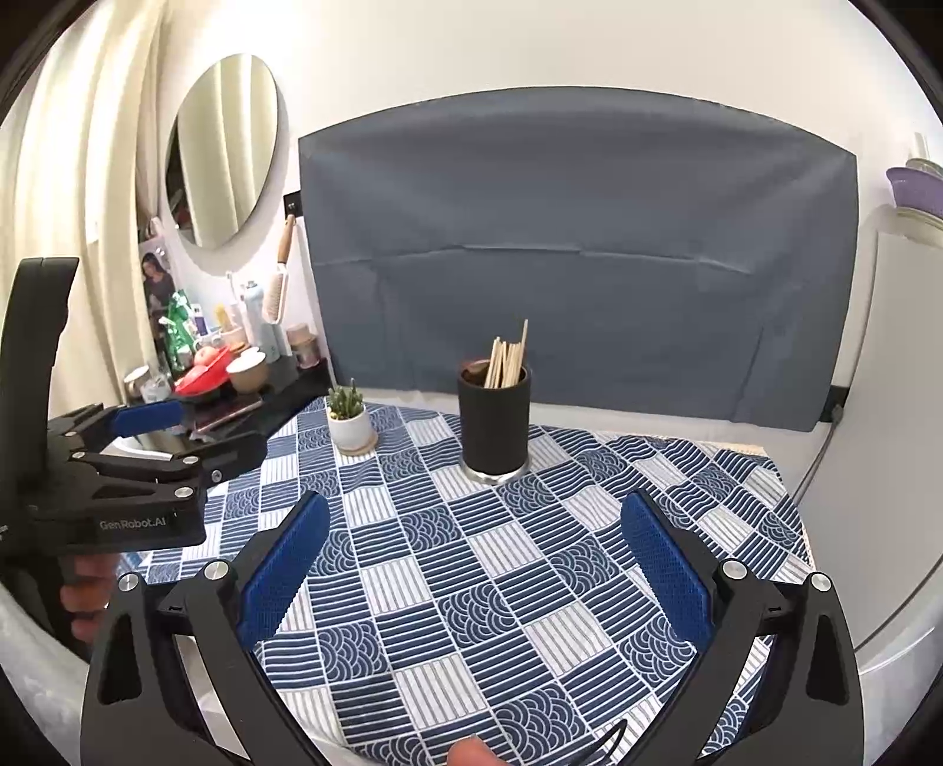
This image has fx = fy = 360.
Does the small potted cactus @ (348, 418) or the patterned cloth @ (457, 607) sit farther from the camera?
the small potted cactus

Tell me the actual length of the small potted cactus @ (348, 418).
126mm

